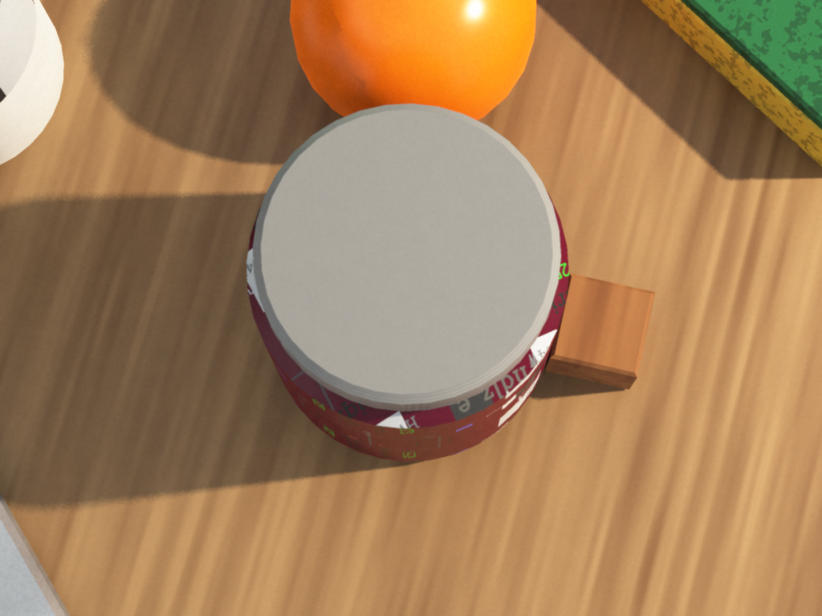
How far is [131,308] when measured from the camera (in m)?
0.55

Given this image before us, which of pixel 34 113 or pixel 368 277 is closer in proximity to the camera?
pixel 368 277

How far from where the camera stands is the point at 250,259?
1.541 feet

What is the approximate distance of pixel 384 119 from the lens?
45.6 cm

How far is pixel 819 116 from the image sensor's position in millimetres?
523

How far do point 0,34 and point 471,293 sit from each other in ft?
0.45

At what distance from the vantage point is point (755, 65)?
20.81 inches

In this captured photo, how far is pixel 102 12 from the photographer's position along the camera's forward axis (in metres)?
0.56

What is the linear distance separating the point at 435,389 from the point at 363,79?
10.0cm

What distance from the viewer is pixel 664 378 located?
0.54m

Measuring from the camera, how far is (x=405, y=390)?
444 mm

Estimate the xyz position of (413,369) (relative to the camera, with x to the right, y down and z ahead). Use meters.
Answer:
(0.000, 0.014, 0.445)

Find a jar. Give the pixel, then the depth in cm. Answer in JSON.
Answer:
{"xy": [408, 280], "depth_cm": 44.9}

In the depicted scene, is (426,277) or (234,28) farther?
(234,28)

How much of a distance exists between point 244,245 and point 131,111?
0.165ft

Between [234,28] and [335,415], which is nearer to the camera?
[335,415]

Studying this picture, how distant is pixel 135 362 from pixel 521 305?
0.455 ft

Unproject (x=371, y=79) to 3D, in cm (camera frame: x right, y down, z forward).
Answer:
(-1.0, -5.8, 50.5)
